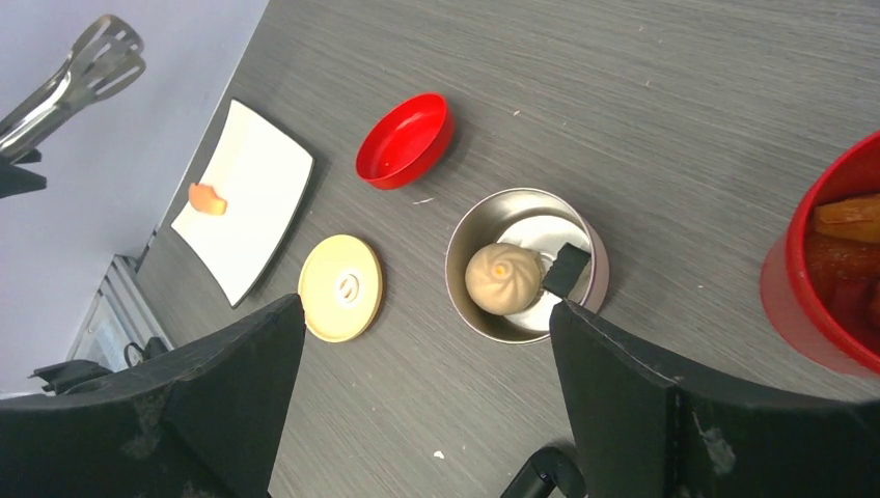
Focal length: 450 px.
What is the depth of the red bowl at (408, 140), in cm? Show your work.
Physical span ≈ 11.1 cm
Edges: (367, 182), (446, 103)
Span in pixels = √((446 − 367)² + (182 − 103)²) = 112 px
Depth = focal length × physical span / span in pixels = 450 × 11.1 / 112 = 44.6 cm
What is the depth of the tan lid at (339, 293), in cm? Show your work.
Physical span ≈ 11.5 cm
Edges: (339, 234), (339, 341)
Span in pixels = 341 − 234 = 107 px
Depth = focal length × physical span / span in pixels = 450 × 11.5 / 107 = 48.4 cm
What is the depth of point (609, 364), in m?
0.10
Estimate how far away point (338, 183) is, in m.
0.53
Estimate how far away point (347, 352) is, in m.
0.48
